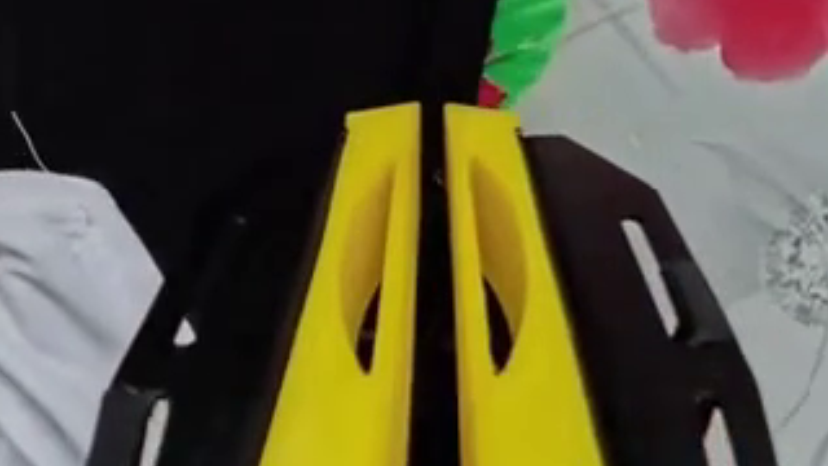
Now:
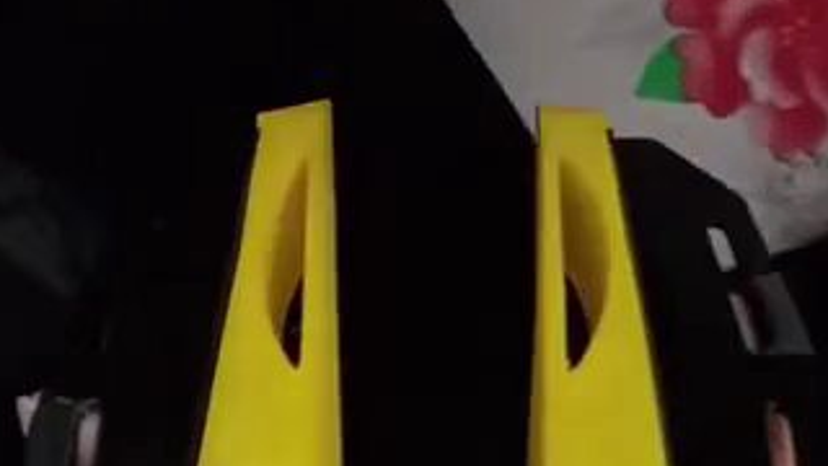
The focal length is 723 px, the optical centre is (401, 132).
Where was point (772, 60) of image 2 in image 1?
out of view
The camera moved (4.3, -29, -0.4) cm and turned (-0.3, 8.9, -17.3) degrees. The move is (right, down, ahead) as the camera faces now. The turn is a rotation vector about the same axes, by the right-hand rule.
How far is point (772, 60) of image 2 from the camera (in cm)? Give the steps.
In image 1: out of view, so can't triangulate
Depth ≈ 19.0 cm
